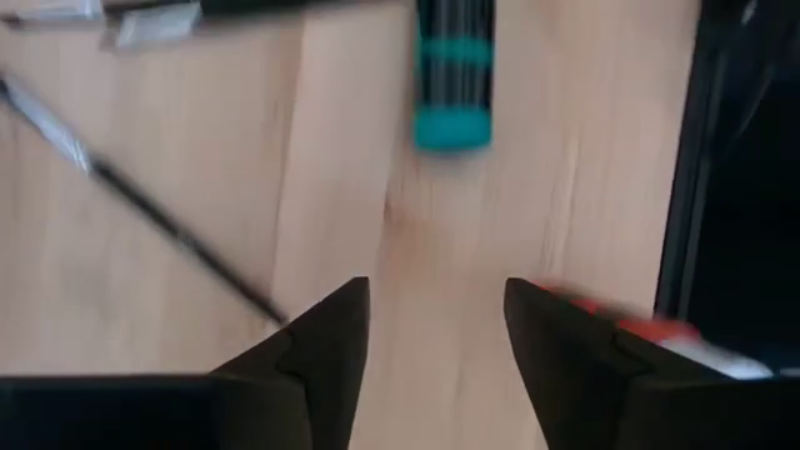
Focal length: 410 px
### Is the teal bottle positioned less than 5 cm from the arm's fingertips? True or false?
false

